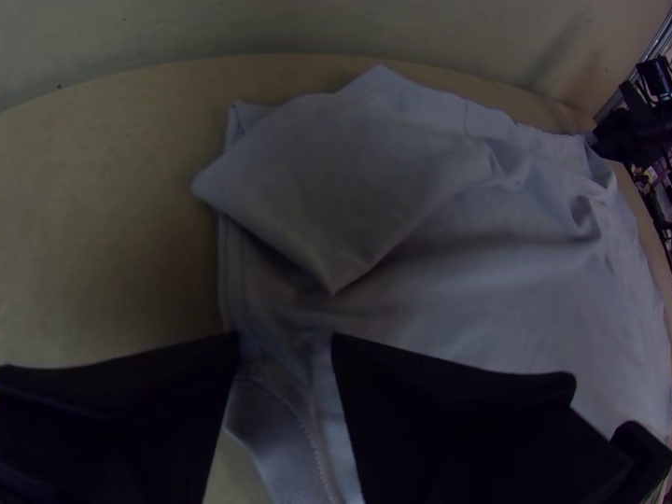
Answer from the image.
Camera distance of the surface at column 361, row 399, in cm?
=> 8.0 centimeters.
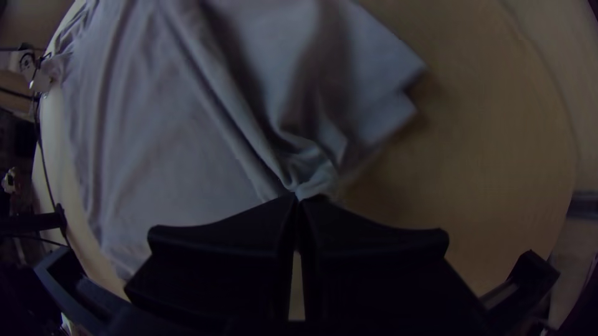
Camera distance of the surface at column 212, row 169, in cm?
=> 15.2 centimeters.
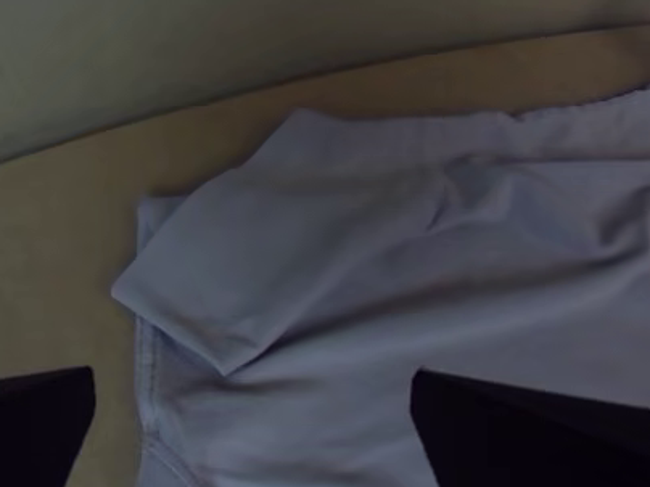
Camera distance of the surface at column 403, row 103, in cm?
=> 39.0 centimeters.
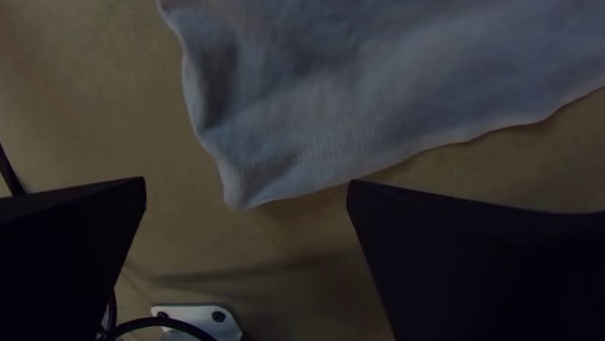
Camera distance of the surface at column 155, row 261, in cm?
=> 18.8 centimeters.
